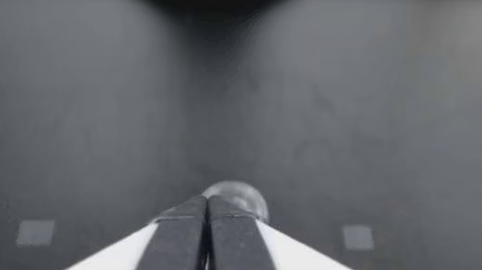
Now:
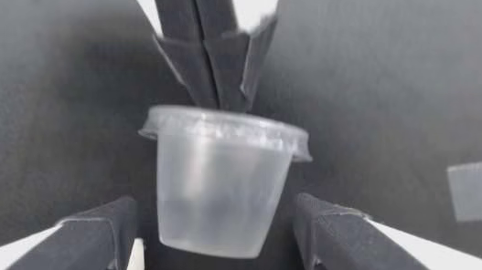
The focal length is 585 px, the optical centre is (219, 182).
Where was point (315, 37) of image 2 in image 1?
[285, 176]
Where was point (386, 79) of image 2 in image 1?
[315, 195]
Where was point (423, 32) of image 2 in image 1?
[333, 176]
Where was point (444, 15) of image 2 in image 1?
[342, 170]
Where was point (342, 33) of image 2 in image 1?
[297, 175]
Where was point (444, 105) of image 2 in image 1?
[340, 206]
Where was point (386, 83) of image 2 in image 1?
[315, 196]
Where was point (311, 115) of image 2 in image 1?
[282, 207]
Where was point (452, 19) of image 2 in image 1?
[346, 172]
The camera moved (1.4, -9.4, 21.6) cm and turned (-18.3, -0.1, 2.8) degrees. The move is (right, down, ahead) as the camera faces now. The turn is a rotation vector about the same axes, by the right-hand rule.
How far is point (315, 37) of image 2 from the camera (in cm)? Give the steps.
Match in image 1: (285, 176)
Lens distortion: small
Corrected for the turn = (285, 176) rotated by (18.3, 0.1, -2.8) degrees = (285, -22)
Parallax in y = -22 - 37 = -59 px
Pixels from centre = -22 - 182 = -204 px
Depth = (focal length × move down - pixels from centre × move ahead) / parallax = (585 × (-9.4) - (-204) × 21.6) / (-59) = (-5499 - (-4406.4)) / (-59) = -1092.6 / (-59) = 18.5 cm
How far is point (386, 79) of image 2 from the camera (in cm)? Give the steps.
Match in image 1: (315, 195)
Lens distortion: small
Corrected for the turn = (315, 195) rotated by (18.3, 0.1, -2.8) degrees = (316, -2)
Parallax in y = -2 - 79 = -81 px
Pixels from centre = -2 - 182 = -184 px
Depth = (focal length × move down - pixels from centre × move ahead) / parallax = (585 × (-9.4) - (-184) × 21.6) / (-81) = (-5499 - (-3974.4)) / (-81) = -1524.6 / (-81) = 18.8 cm
